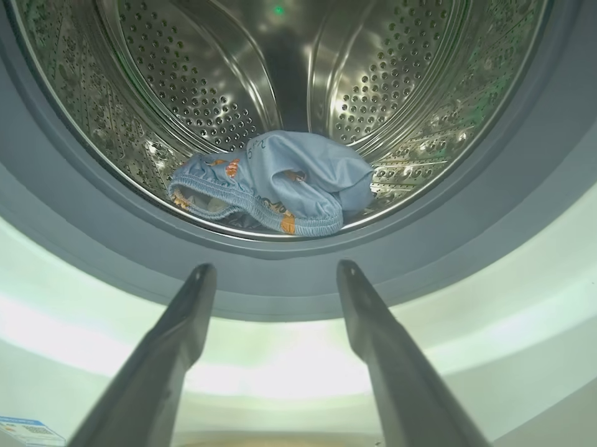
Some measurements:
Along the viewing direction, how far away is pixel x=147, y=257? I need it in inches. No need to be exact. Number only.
7
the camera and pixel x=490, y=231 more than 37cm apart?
nope
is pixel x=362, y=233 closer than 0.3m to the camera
yep
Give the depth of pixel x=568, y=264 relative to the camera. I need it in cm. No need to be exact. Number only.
18
